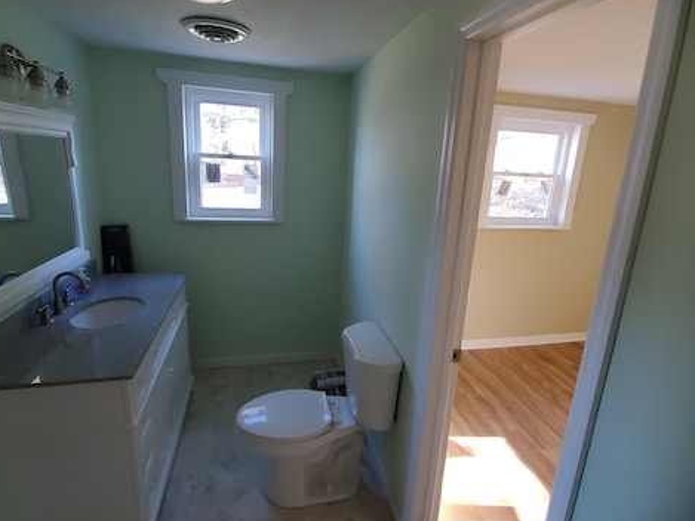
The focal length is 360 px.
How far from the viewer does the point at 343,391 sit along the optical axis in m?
2.27

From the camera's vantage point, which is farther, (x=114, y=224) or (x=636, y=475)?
(x=114, y=224)

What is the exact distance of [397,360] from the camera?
64.1 inches

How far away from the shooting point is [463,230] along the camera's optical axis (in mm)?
1258

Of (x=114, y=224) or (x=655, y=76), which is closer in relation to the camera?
(x=655, y=76)

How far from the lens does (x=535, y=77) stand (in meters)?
2.33

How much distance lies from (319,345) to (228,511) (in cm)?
141

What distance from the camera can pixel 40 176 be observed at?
1.64 metres

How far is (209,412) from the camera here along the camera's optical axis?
2.37 meters

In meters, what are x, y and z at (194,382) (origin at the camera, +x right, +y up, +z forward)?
(-1.11, -0.88, 2.65)

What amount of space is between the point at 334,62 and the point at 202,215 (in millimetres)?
1384

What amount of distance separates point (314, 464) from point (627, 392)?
142cm

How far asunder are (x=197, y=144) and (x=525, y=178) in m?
2.65

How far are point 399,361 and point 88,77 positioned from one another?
7.90 ft

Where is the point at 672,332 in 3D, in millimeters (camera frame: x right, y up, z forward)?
(516, -113, 599)

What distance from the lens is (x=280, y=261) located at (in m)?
2.76

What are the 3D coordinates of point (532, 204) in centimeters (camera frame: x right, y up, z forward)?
(161, 49, 320)

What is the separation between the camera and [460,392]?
2.70 metres

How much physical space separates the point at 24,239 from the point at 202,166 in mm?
1205

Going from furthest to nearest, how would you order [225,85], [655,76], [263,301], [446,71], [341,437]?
[263,301]
[225,85]
[341,437]
[446,71]
[655,76]

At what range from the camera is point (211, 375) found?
276 cm

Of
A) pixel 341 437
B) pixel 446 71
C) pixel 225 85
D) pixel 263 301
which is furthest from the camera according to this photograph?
pixel 263 301

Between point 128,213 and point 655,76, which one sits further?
point 128,213
